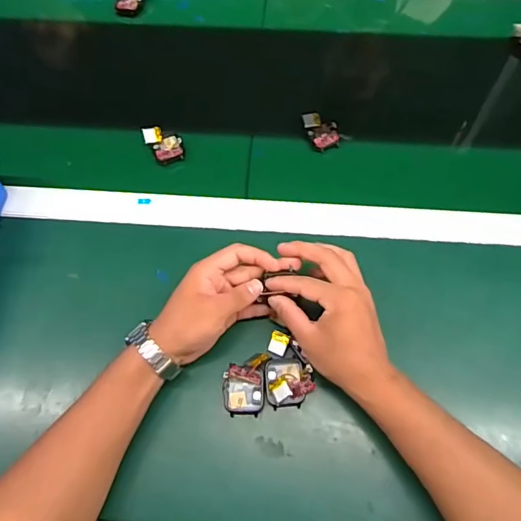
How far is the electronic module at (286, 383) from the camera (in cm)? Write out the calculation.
Edges: (265, 384), (315, 384)
True span ≈ 4.8 cm
Apparent span = 315 - 265 = 50 px
Focal length ≈ 440 px
Depth = focal length · true span / apparent span = 440 · 4.8 / 50 = 42.2 cm
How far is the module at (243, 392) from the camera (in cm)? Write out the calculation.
Edges: (243, 365), (243, 414)
True span ≈ 4.7 cm
Apparent span = 414 - 365 = 49 px
Depth = focal length · true span / apparent span = 440 · 4.7 / 49 = 42.2 cm
